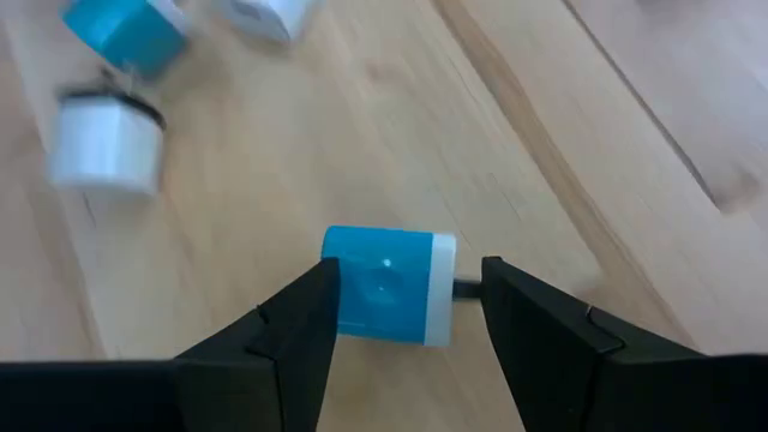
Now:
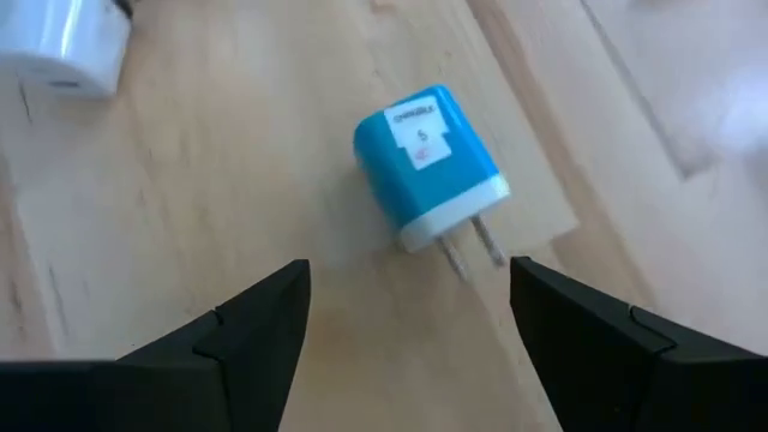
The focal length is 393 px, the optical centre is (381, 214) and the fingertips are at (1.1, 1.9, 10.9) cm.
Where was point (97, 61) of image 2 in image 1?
[138, 173]
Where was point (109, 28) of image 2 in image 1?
[144, 140]
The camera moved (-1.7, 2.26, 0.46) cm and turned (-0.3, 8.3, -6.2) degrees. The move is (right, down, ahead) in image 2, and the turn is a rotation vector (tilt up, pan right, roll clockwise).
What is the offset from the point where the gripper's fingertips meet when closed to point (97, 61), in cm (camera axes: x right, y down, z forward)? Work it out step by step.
Same point in image 1: (138, 173)
Lens distortion: small
Corrected for the turn = (138, 173) rotated by (0.3, -8.3, 6.2) degrees = (58, 134)
Disparity in y = 134 - 61 = 73 px
Pixels from centre = 134 - 214 = -80 px
Depth = (focal length · move down - pixels from centre · move ahead) / disparity = (393 · 2.26 - (-80) · 0.46) / 73 = (888.18 - (-36.8)) / 73 = 924.98 / 73 = 12.7 cm
Right of the camera = (x - centre x) · depth / focal length = (97 - 381) · 12.7 / 393 = -9.2 cm
Down from the camera = (y - centre y) · depth / focal length = (61 - 214) · 12.7 / 393 = -4.9 cm
From the fingertips = (right, down, depth) - fingertips = (-9.2, -4.9, 12.7) - (1.1, 1.9, 10.9) = (-10.3, -6.8, 1.8) cm
Is that point where the fingertips would close? no
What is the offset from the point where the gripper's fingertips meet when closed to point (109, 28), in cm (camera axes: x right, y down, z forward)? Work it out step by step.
Same point in image 1: (144, 140)
Lens distortion: small
Corrected for the turn = (144, 140) rotated by (0.3, -8.3, 6.2) degrees = (69, 99)
Disparity in y = 99 - 28 = 71 px
Pixels from centre = 99 - 214 = -115 px
Depth = (focal length · move down - pixels from centre · move ahead) / disparity = (393 · 2.26 - (-115) · 0.46) / 71 = (888.18 - (-52.9)) / 71 = 941.08 / 71 = 13.3 cm
Right of the camera = (x - centre x) · depth / focal length = (109 - 381) · 13.3 / 393 = -9.2 cm
Down from the camera = (y - centre y) · depth / focal length = (28 - 214) · 13.3 / 393 = -6.3 cm
From the fingertips = (right, down, depth) - fingertips = (-9.2, -6.3, 13.3) - (1.1, 1.9, 10.9) = (-10.3, -8.2, 2.4) cm
Is that point where the fingertips would close? no
